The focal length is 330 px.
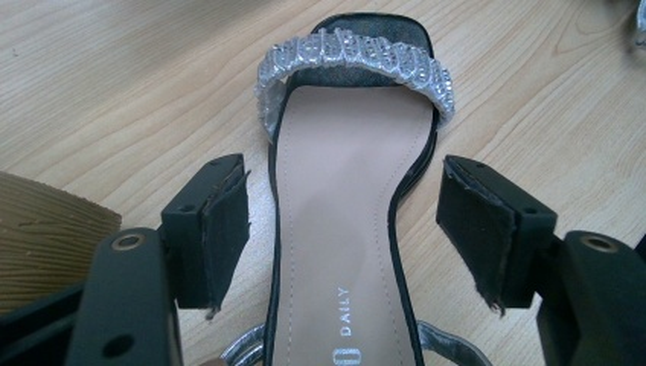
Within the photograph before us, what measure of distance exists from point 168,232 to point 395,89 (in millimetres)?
140

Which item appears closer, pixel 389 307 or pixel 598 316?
pixel 598 316

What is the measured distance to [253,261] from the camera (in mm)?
155

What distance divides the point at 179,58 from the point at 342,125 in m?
0.110

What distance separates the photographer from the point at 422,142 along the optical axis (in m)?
0.163

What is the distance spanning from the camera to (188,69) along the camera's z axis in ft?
0.632

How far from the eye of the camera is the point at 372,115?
0.168 meters

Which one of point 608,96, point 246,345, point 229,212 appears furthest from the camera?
point 608,96

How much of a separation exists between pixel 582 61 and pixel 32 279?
299 mm

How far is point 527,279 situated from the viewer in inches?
2.97

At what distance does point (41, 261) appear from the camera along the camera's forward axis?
3.76 inches

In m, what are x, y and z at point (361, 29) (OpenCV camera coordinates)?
(0.023, -0.087, 0.187)

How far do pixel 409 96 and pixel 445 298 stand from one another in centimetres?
10.2

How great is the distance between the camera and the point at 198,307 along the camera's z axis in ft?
0.253

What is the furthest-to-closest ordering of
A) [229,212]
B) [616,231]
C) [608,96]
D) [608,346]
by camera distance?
[608,96] → [616,231] → [229,212] → [608,346]

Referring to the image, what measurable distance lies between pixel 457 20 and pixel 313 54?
0.132 meters

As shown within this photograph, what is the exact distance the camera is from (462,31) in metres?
0.216

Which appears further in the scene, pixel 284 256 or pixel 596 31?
pixel 596 31

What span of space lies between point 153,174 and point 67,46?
0.337 ft

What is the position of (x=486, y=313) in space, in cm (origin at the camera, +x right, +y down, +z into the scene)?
(7.7, 6.1, 15.3)

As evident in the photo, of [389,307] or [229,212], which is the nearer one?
[229,212]

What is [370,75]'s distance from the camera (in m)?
0.173

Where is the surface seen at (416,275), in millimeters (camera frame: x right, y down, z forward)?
(46, 44, 157)
